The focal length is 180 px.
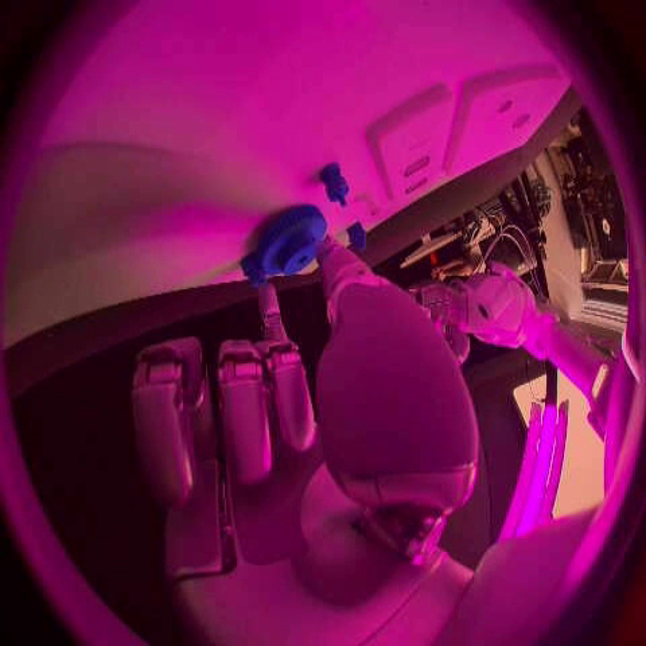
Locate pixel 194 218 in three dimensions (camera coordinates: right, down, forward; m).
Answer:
(-0.067, -0.046, 0.081)

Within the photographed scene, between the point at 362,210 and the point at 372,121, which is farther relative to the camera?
the point at 362,210

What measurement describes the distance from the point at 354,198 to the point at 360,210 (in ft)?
0.10

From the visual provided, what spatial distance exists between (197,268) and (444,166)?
0.782 feet

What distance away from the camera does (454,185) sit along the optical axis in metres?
0.20

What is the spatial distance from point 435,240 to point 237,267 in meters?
1.61

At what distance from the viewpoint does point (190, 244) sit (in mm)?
96

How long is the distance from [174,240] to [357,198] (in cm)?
14.4

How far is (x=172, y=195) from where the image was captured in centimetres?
6.0

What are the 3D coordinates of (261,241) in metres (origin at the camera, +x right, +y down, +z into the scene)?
(-0.042, -0.050, 0.131)

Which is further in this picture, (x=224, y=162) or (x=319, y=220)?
(x=319, y=220)

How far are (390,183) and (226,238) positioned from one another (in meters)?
0.14

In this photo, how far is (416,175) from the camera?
128 millimetres

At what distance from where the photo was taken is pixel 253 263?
150 millimetres

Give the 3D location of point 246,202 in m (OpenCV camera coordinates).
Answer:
(-0.041, -0.057, 0.094)

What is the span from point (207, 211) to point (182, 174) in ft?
0.09

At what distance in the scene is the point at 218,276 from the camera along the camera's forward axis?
155 millimetres

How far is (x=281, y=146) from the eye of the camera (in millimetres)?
70

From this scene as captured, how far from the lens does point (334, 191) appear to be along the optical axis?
0.325 feet

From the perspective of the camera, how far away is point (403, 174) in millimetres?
120

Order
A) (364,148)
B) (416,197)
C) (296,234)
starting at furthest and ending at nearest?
(416,197), (296,234), (364,148)

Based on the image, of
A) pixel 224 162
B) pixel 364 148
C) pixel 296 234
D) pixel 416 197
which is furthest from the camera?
pixel 416 197

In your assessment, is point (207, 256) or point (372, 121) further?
point (207, 256)
